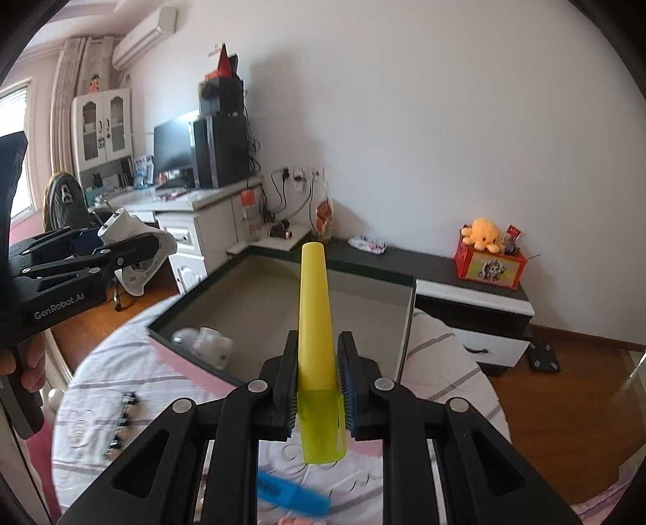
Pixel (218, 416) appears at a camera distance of 0.063 meters.
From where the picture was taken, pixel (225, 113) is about 0.958 meters away.
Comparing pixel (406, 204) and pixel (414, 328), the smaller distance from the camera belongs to pixel (414, 328).
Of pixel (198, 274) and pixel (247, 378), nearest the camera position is pixel (247, 378).
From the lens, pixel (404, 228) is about 1.194 meters away.
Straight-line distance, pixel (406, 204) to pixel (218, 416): 1.231 meters.
